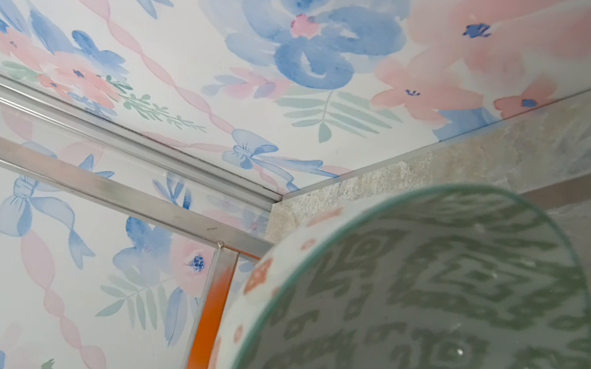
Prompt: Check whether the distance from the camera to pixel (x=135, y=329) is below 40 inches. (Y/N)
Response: Y

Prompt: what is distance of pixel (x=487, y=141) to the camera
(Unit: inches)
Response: 11.0 inches from the camera.

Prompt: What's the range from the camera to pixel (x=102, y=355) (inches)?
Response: Around 20.3 inches.

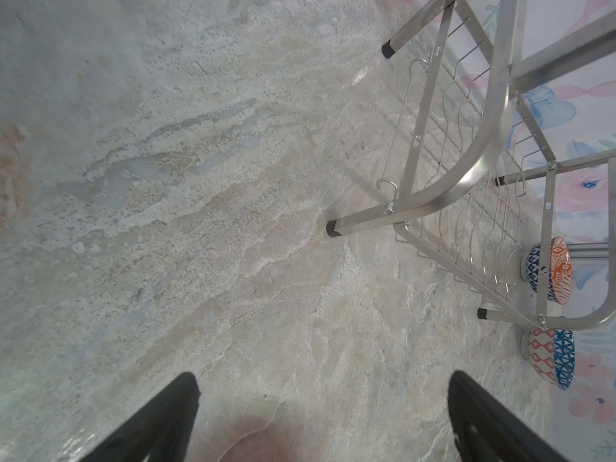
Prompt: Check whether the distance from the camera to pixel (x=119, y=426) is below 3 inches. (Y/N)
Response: N

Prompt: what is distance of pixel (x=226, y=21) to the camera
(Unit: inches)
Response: 8.7 inches from the camera.

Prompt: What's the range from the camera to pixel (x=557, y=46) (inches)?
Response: Around 5.0 inches.

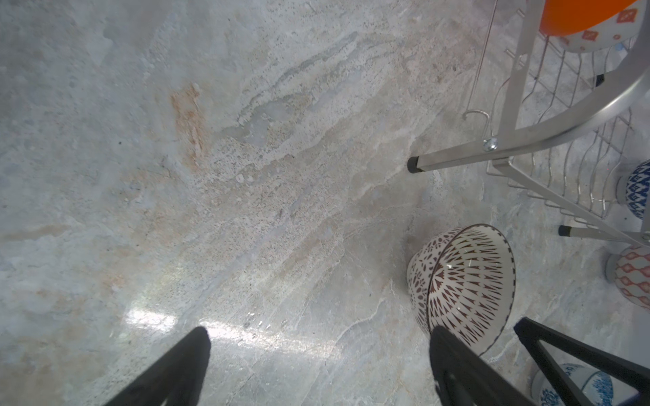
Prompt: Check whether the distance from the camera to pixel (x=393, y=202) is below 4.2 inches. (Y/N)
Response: N

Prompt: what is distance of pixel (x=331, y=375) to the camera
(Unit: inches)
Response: 8.7 inches from the camera.

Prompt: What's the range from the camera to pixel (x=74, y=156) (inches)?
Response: Around 5.6 inches.

